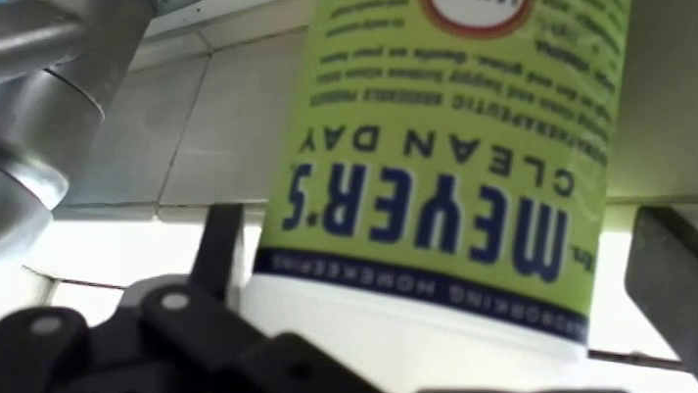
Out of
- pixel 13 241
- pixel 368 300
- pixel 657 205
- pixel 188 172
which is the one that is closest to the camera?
pixel 368 300

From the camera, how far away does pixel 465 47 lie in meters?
0.14

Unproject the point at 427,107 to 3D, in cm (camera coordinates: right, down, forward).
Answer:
(1.4, -1.7, 13.5)

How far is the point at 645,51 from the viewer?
17.9 centimetres

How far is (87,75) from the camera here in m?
0.25

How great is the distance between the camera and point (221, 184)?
27.3cm

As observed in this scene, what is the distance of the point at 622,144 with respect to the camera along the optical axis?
17.5cm

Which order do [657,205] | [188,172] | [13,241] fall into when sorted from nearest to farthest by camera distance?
[657,205]
[13,241]
[188,172]

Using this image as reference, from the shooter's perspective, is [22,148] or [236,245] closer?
[236,245]

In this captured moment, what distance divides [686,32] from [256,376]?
0.14 m

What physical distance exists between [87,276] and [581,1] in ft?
1.35

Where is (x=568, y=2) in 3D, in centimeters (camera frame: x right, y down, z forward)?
(4.3, -3.8, 14.3)

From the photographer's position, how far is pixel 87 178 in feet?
1.13

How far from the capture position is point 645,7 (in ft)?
0.60

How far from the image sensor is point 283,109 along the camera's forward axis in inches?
10.43

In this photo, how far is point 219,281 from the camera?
0.409 feet

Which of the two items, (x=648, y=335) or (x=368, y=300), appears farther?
(x=648, y=335)

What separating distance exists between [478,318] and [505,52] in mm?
50

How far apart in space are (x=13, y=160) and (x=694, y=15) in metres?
0.20

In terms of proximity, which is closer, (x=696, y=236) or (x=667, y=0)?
(x=696, y=236)

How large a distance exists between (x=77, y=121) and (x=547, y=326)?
182 mm

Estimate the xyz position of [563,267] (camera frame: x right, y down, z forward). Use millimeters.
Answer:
(39, 13, 134)

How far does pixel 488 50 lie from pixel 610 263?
0.08 m
